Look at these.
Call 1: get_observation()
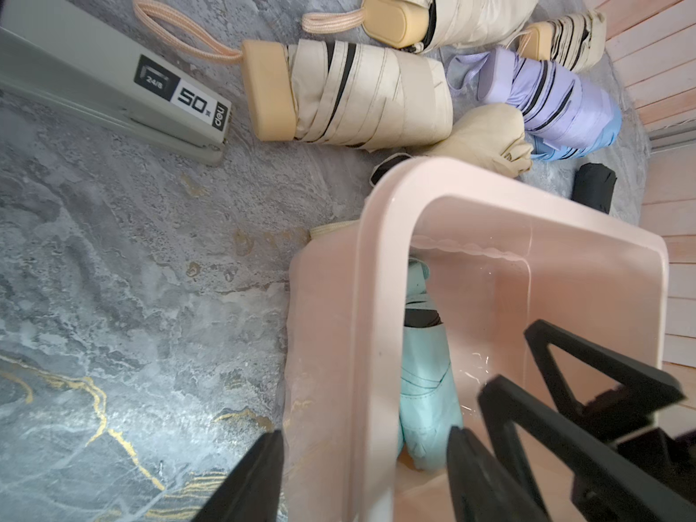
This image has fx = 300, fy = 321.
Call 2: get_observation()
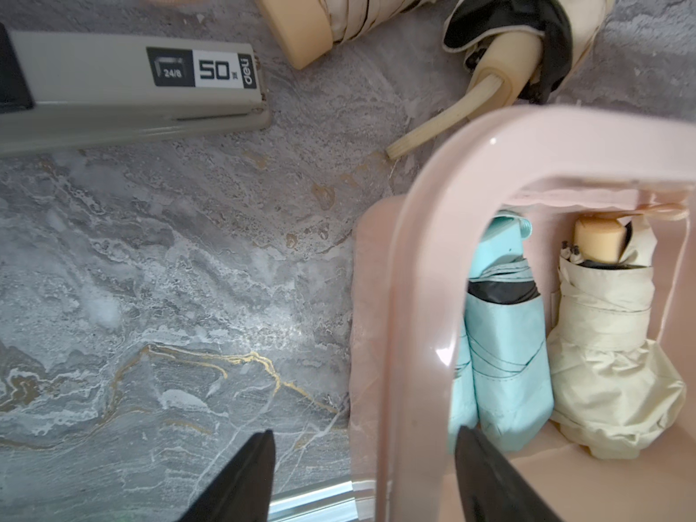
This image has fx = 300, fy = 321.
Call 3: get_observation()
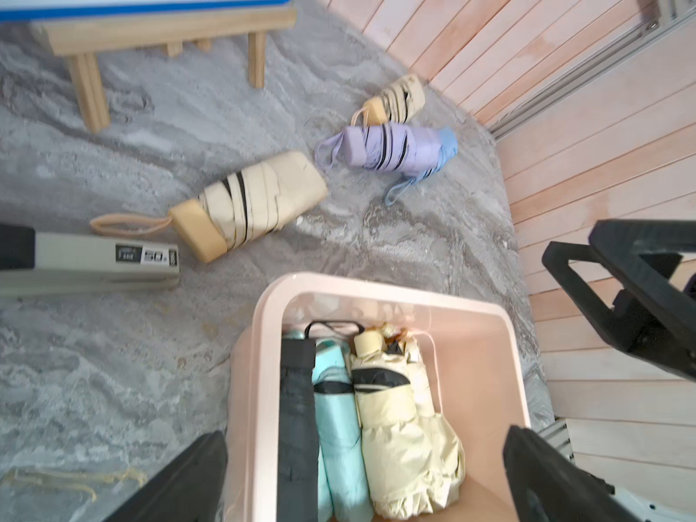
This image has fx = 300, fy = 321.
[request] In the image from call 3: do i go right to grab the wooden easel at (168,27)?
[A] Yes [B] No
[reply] [B]
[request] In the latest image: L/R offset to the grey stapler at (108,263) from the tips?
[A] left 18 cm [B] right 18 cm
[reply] [A]
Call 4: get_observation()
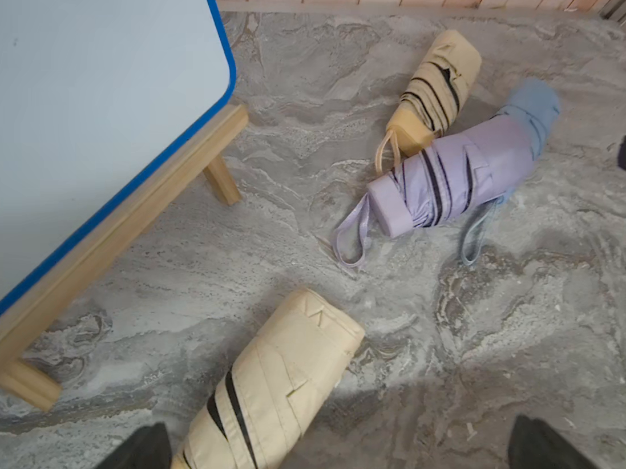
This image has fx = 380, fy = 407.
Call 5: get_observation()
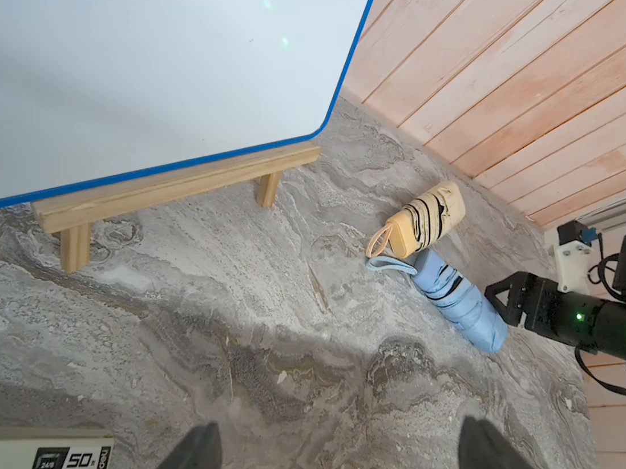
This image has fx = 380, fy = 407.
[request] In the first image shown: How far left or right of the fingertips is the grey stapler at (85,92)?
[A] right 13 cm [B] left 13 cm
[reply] [B]
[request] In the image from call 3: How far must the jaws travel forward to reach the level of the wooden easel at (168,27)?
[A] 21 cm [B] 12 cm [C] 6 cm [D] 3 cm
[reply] [A]
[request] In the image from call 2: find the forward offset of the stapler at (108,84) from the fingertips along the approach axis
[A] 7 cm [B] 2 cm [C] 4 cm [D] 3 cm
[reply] [A]
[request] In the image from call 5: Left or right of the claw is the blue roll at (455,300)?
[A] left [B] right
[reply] [B]
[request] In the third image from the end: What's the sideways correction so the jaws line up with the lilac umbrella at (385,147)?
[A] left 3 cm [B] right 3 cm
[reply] [B]
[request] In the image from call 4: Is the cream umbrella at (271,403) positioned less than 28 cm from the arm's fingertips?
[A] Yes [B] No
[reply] [A]
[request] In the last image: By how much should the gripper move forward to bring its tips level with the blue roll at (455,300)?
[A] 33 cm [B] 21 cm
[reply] [A]
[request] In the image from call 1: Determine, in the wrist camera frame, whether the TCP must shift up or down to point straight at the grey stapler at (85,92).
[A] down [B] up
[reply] [B]
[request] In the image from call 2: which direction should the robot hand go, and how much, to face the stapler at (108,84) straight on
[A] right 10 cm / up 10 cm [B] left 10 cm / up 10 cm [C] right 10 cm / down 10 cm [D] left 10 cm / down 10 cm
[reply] [B]
